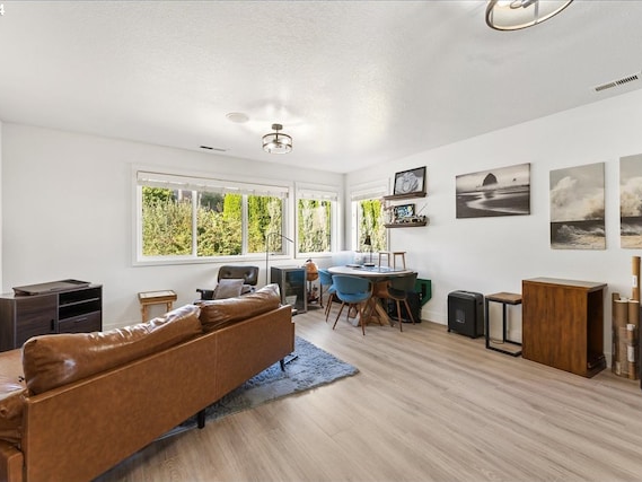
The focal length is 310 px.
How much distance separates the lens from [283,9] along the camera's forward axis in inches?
70.6

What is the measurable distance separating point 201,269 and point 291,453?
3534 millimetres

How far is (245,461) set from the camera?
1.77m

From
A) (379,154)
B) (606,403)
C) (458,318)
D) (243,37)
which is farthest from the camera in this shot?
(379,154)

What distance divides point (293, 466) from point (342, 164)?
477 centimetres

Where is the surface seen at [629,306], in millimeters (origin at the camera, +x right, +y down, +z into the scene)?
(2763, 587, 2824)

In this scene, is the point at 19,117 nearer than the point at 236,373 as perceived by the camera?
No

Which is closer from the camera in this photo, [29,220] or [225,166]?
[29,220]

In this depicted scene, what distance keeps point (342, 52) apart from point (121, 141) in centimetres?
350

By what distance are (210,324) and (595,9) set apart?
3.11 meters

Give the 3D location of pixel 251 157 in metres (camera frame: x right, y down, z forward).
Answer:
(-1.18, -1.40, 5.10)

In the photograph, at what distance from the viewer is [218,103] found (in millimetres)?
3009

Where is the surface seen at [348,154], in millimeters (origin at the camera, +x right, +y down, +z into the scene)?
(429, -1404, 4954)

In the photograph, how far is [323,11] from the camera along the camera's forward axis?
5.95 feet

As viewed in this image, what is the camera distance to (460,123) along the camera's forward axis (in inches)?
145

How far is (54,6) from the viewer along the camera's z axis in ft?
5.73

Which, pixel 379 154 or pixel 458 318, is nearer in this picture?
pixel 458 318

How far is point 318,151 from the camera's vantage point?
15.8 feet

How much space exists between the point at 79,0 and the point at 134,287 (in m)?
3.49

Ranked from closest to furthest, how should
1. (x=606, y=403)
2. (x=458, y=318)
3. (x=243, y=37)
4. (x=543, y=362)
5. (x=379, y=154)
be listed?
(x=243, y=37), (x=606, y=403), (x=543, y=362), (x=458, y=318), (x=379, y=154)

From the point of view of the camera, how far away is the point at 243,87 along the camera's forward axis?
8.84 feet

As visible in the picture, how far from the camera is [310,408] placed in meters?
2.33

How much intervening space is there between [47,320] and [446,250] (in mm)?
4946
